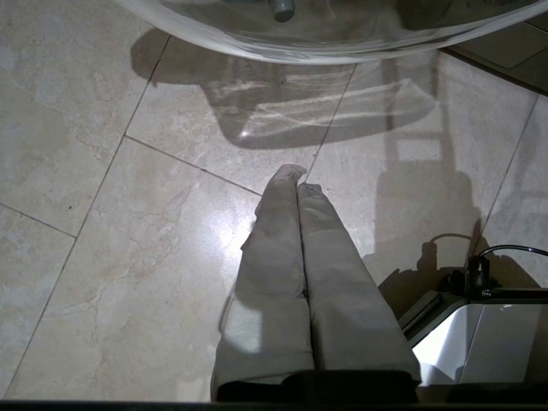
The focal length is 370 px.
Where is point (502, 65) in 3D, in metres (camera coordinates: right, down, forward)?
(0.408, -0.251, 0.681)

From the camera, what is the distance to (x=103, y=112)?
0.701 meters

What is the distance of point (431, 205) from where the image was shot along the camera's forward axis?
71.0cm

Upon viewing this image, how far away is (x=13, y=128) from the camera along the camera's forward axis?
2.272 ft

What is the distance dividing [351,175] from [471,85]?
29.2cm

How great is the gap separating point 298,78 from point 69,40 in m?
0.451

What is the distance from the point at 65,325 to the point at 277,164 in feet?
1.644

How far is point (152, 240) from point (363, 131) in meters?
0.450

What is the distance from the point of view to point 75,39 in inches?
27.84

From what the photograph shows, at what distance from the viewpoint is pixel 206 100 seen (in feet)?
2.325

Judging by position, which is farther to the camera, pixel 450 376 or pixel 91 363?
pixel 91 363

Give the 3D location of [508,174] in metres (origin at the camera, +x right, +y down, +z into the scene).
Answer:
(0.445, -0.058, 0.719)

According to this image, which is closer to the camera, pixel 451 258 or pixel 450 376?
pixel 450 376

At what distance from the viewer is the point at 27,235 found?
0.683 metres

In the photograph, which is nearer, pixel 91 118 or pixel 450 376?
pixel 450 376

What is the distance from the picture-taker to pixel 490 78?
726mm

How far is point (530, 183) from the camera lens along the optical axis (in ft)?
2.361

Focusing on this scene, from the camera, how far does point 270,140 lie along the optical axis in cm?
70.7

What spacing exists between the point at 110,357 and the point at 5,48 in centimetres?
62.9

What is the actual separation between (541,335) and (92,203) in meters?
0.721

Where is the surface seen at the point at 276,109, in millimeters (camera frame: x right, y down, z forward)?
(3, -182, 711)
